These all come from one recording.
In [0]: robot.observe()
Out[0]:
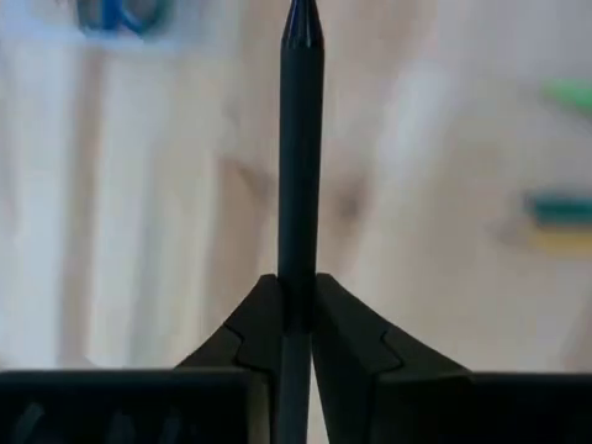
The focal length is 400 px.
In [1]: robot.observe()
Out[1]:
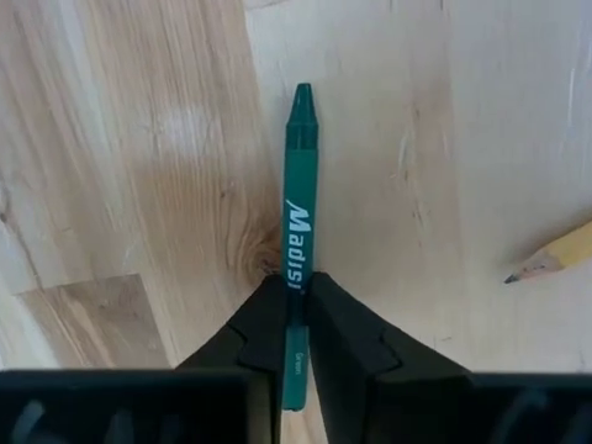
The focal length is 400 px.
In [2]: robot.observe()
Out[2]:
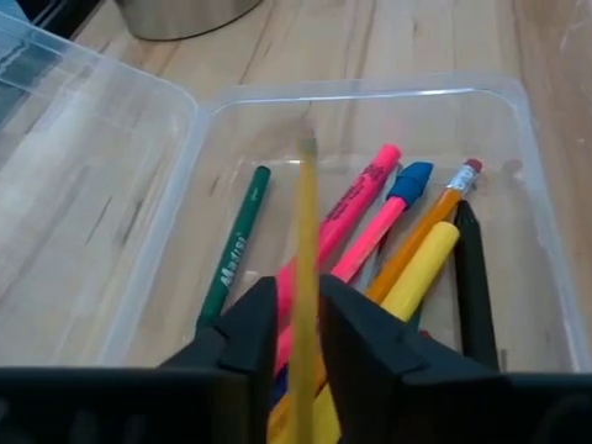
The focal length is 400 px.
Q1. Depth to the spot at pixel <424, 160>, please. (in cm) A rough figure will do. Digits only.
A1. 18

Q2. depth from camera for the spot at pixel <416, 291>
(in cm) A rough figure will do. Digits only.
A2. 13

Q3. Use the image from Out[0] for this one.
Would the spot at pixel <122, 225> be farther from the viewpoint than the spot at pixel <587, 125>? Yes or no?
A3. yes

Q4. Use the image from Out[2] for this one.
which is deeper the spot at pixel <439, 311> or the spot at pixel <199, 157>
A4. spot at pixel <199, 157>

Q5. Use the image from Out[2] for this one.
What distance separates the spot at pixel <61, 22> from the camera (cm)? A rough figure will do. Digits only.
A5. 32

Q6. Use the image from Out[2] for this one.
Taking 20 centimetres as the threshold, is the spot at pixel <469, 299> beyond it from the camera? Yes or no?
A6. no

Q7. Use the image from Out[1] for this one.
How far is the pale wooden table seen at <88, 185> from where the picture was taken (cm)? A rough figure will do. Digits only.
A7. 9

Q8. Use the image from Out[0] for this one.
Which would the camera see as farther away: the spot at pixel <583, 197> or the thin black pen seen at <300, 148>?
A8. spot at pixel <583, 197>

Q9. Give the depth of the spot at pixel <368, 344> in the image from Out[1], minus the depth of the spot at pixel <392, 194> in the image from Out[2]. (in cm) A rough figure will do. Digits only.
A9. -9

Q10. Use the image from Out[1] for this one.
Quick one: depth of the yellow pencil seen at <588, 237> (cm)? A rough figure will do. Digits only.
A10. 9

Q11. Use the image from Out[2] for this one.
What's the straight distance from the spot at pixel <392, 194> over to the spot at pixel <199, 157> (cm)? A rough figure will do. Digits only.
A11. 11

